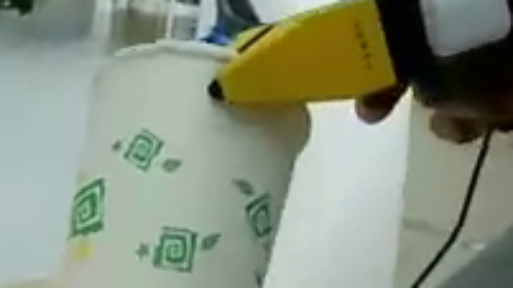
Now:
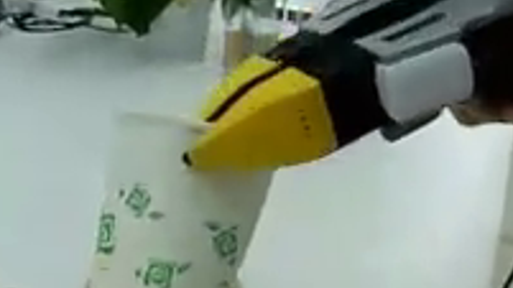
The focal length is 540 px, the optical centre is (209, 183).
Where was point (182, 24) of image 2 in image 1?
[67, 2]
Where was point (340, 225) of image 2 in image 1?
hidden
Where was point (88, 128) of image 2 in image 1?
out of view
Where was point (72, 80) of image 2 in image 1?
out of view
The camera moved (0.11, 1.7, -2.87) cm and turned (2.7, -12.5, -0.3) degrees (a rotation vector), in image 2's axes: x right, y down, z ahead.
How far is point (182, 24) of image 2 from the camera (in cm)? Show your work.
In image 1: (67, 2)
Lens distortion: too large to triangulate
Depth ≈ 86.5 cm
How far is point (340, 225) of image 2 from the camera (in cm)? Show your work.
In image 1: hidden, so can't triangulate
Depth ≈ 46.4 cm
